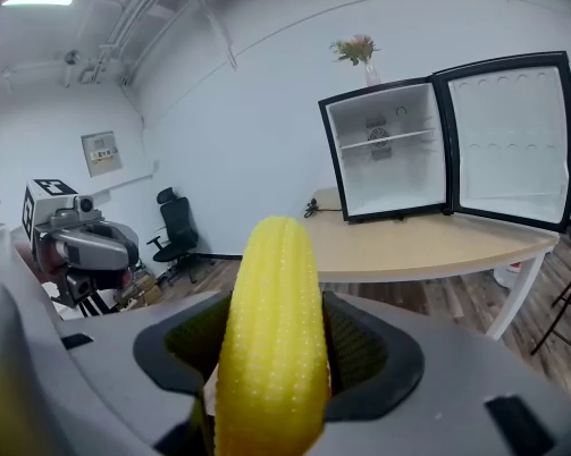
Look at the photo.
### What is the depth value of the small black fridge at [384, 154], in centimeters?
67.0 cm

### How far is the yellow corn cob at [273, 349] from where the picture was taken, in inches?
3.1 in

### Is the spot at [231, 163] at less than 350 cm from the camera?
yes

